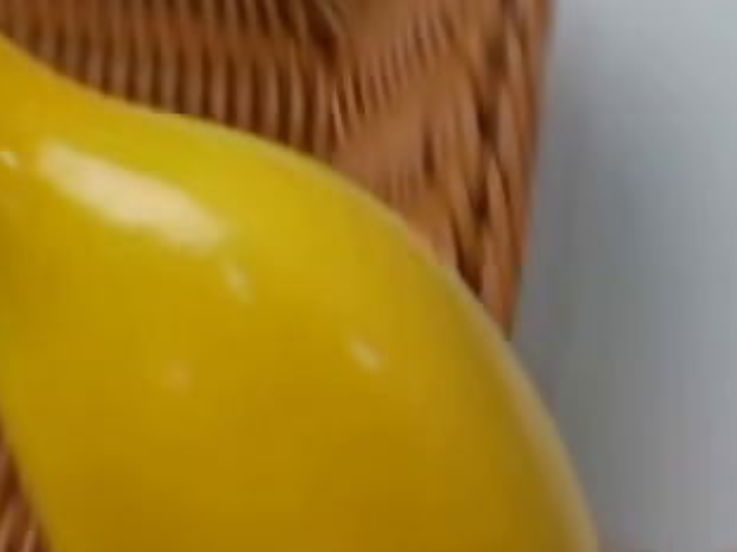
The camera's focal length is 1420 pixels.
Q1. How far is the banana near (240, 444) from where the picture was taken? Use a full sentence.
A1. Relative to the camera, the banana near (240, 444) sits at a depth of 78 millimetres.

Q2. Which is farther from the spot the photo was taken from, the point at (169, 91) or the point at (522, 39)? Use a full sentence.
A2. As for the point at (169, 91) and the point at (522, 39), the farther away is the point at (169, 91).

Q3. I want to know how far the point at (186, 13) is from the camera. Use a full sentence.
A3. The point at (186, 13) lies at roughly 304 millimetres from the camera.

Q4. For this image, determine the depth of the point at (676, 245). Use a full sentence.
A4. The depth of the point at (676, 245) is 300 millimetres.

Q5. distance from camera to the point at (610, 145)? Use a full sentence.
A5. The camera depth at the point at (610, 145) is 303 millimetres.

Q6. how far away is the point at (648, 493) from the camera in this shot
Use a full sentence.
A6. The camera depth at the point at (648, 493) is 290 millimetres.

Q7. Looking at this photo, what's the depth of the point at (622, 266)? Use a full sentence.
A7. The point at (622, 266) sits 298 millimetres from the camera.

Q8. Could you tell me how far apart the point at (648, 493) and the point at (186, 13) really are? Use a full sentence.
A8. The point at (648, 493) and the point at (186, 13) are 139 millimetres apart.

